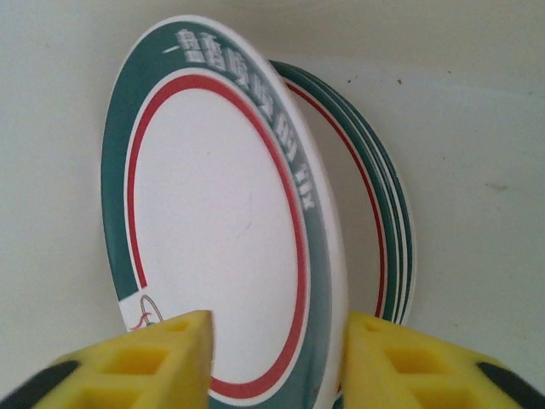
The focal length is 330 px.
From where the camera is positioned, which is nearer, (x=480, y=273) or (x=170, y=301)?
(x=480, y=273)

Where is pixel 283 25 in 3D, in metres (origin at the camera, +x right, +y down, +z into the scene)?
(0.004, -0.094, 0.175)

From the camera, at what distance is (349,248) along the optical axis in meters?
0.14

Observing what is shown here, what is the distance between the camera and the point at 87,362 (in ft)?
0.21

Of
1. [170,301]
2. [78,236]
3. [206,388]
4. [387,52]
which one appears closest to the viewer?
[206,388]

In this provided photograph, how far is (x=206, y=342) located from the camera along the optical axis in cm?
8.4

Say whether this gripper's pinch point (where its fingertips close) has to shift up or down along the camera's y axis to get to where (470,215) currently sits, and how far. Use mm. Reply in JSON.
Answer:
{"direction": "up", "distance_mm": 30}

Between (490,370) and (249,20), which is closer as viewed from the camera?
(490,370)

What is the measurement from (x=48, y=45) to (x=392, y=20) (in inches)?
6.22

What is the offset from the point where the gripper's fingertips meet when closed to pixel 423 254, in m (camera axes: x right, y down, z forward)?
(0.061, -0.013, 0.044)

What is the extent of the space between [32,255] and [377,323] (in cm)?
19.1

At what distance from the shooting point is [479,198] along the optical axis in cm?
12.6

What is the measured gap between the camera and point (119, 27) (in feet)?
0.54

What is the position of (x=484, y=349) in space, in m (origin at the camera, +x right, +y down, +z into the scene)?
(0.081, 0.057, 0.128)

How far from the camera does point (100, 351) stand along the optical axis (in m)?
0.07

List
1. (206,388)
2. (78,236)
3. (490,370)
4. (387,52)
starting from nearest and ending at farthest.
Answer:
(490,370)
(206,388)
(387,52)
(78,236)

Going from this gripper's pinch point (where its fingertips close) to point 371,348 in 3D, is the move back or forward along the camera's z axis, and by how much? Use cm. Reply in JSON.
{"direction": "back", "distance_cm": 2.4}

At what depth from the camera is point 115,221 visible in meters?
0.20

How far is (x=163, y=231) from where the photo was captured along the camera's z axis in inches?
7.21

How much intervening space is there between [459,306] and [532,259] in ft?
0.10

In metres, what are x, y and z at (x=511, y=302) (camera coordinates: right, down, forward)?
(0.087, 0.037, 0.122)

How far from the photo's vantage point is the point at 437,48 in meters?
0.13

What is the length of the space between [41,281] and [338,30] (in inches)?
8.30

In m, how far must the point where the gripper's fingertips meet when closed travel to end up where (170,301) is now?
0.11

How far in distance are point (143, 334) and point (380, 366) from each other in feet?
0.17

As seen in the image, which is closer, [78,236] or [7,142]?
[7,142]
